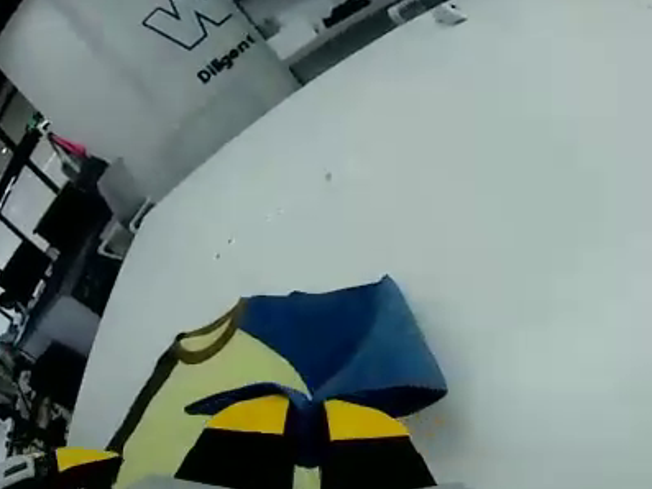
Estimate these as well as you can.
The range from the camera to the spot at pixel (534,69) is 395 millimeters.
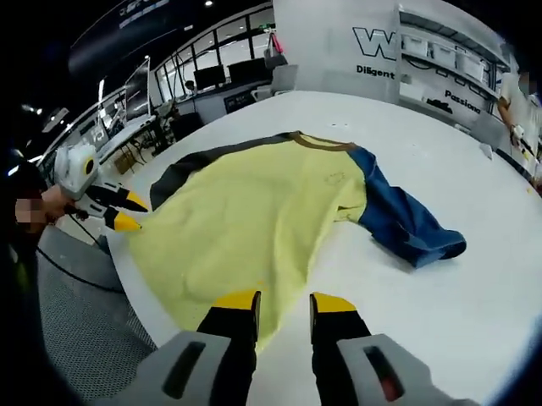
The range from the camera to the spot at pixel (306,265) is 174 millimeters.
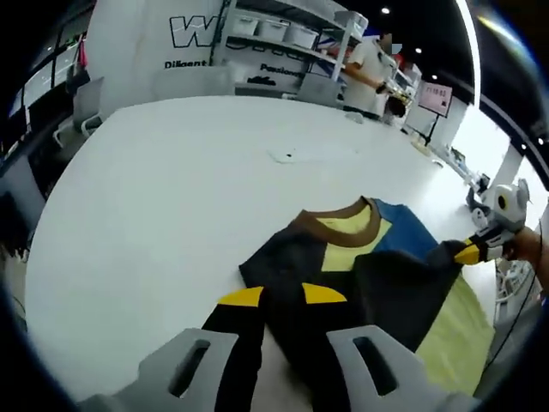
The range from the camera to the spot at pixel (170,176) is 216 millimeters.
